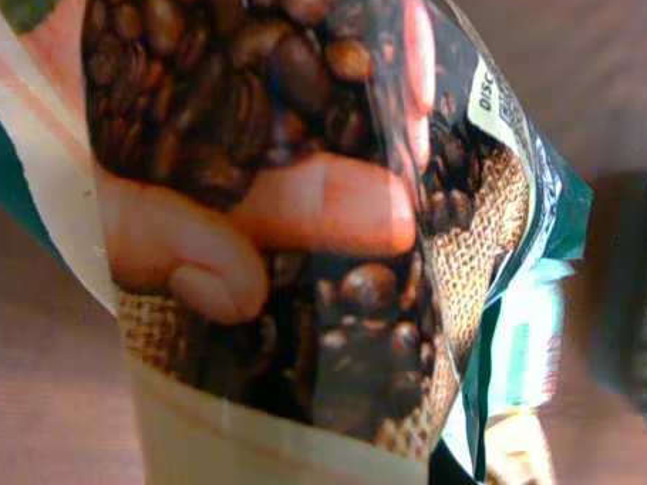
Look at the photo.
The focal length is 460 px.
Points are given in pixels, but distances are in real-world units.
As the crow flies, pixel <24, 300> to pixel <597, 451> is 46 centimeters.
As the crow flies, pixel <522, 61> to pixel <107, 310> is 30 centimeters.
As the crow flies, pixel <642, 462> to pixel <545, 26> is 43 centimeters.
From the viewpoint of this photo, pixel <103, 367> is 20 centimeters away.
